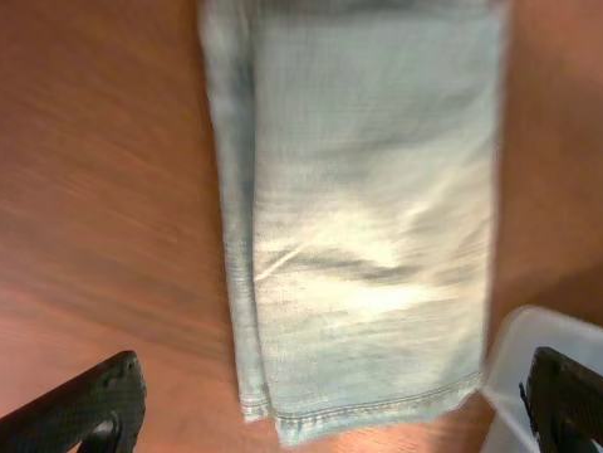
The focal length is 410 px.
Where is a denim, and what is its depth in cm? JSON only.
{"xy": [353, 83], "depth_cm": 22.0}
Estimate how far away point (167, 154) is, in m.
0.221
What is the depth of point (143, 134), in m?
0.217
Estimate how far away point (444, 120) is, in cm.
24.2
